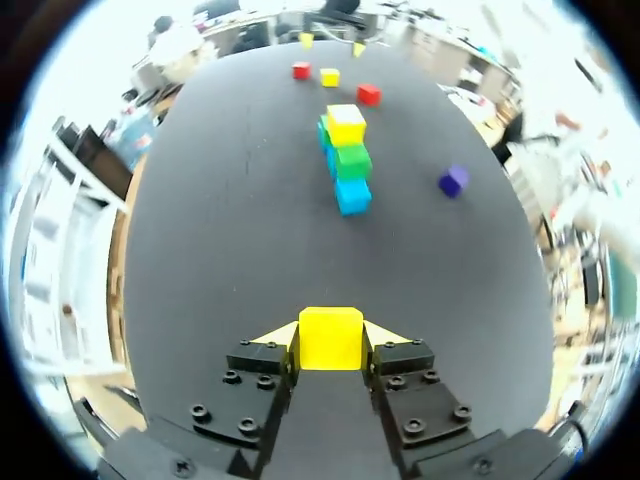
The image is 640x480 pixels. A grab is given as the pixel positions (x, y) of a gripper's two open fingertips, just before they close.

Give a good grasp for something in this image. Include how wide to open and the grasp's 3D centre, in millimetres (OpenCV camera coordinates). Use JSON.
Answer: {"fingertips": [[317, 140], [372, 144]], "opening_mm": 58, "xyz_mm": [16, -107, 201]}

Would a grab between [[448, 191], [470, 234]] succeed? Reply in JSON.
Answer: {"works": false, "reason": "finger_hits_object"}

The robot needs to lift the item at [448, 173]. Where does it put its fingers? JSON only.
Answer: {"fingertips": [[439, 172], [462, 197]]}

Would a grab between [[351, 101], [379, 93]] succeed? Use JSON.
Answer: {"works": true}

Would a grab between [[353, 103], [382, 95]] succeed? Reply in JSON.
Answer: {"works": true}

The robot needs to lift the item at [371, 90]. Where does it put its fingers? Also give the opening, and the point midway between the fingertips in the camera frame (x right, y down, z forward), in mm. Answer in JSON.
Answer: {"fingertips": [[344, 96], [389, 100]], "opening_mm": 86, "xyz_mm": [70, -271, 317]}

